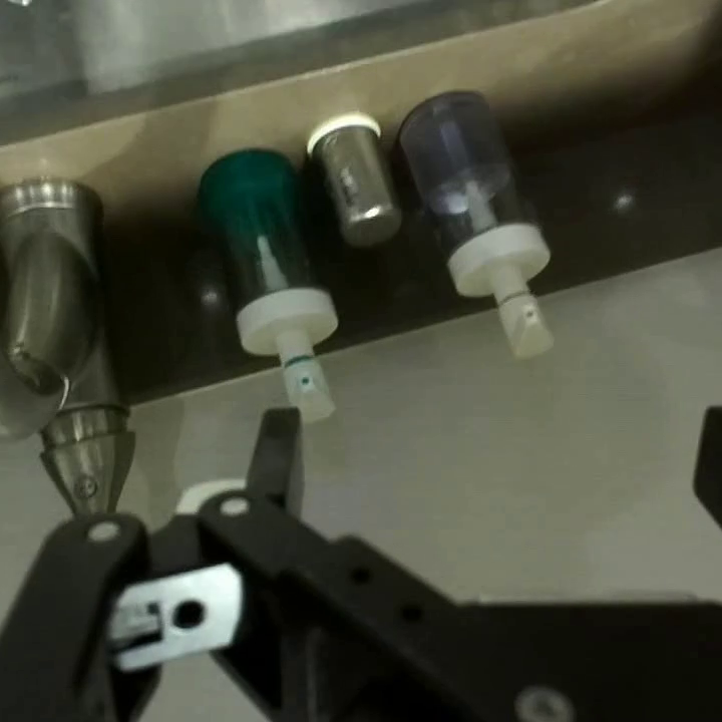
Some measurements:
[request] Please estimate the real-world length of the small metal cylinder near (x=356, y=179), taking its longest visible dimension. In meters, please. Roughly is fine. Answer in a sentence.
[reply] A ruler laid along the small metal cylinder near (x=356, y=179) would read about 0.08 m.
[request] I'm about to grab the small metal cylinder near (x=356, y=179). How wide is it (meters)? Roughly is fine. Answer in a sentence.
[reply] For the small metal cylinder near (x=356, y=179), the width is 0.04 m.
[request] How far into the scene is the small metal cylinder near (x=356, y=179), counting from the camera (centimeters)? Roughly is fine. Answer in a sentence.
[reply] The range from the camera to the small metal cylinder near (x=356, y=179) is 44 cm.
